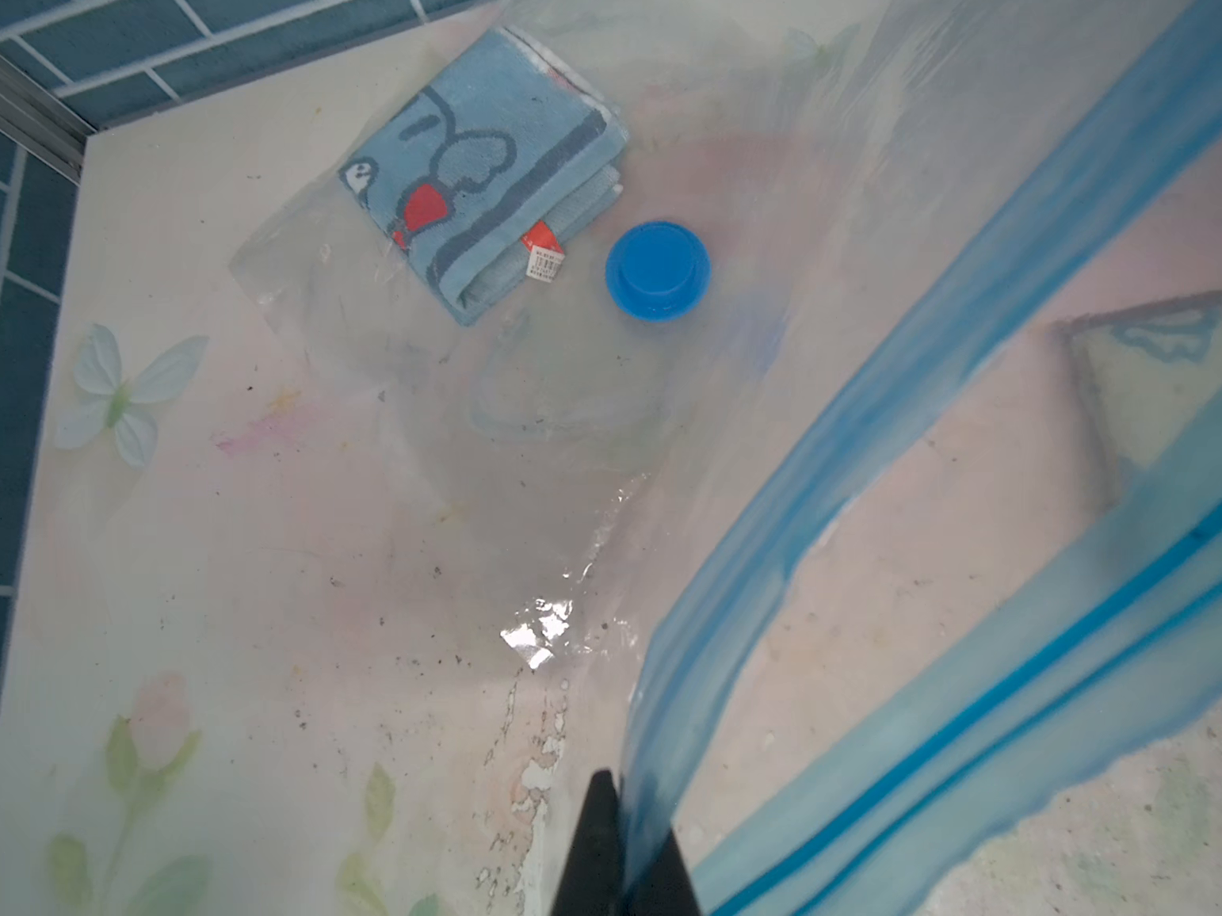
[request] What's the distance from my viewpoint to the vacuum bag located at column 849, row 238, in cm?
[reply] Roughly 27.4 cm.
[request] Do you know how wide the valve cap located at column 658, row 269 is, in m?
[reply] Roughly 0.055 m.
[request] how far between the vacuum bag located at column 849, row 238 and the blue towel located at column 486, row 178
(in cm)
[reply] Roughly 21.0 cm.
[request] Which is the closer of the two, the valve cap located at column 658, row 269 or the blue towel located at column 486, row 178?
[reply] The valve cap.
